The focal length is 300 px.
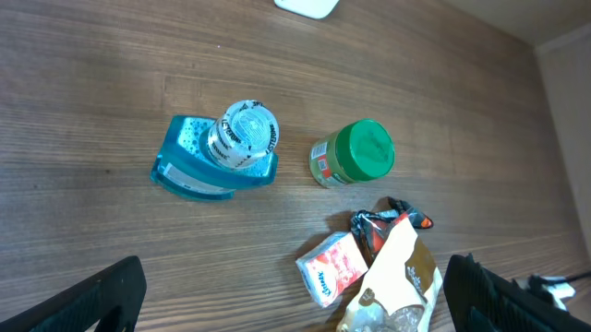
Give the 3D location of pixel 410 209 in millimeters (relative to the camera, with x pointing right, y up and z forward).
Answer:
(157, -59, 410)

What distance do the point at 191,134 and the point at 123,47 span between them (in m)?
0.194

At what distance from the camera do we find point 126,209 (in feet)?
0.890

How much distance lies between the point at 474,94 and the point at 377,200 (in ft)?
1.248

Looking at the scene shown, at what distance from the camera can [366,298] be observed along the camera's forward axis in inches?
14.24

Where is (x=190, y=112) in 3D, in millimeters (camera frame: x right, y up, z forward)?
(-112, 57, 319)

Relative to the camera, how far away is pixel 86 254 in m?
0.249

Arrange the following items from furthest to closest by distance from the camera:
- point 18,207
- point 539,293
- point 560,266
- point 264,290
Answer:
point 560,266 > point 539,293 > point 264,290 > point 18,207

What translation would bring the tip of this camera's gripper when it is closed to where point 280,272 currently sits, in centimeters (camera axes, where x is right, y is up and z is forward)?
(-1.6, -8.3, 23.5)

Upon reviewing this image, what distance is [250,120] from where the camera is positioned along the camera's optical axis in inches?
5.96

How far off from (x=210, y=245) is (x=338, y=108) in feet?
0.822

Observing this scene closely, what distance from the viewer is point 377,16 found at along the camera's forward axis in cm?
51.3

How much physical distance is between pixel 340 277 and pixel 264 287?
3.29 inches

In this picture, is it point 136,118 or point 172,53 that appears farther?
point 172,53

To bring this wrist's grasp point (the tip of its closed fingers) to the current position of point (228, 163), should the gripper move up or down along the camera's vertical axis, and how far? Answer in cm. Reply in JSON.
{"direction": "up", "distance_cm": 3.5}

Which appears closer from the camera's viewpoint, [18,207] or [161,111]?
[18,207]

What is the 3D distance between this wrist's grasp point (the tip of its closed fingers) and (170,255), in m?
0.225

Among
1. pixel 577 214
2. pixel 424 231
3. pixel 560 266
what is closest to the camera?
pixel 424 231

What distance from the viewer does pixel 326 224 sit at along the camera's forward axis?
0.373 metres

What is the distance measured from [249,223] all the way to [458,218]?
374 millimetres

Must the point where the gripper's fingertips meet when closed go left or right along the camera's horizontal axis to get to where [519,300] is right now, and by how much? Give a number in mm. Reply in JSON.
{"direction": "right", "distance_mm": 51}

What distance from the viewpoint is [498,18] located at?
72.4 cm

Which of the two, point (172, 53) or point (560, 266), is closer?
point (172, 53)

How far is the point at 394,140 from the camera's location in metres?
0.467

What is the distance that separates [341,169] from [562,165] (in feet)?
2.554

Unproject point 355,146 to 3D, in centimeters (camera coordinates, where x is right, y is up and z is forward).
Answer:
(6.3, 2.1, 31.2)

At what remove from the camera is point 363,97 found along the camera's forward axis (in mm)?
454
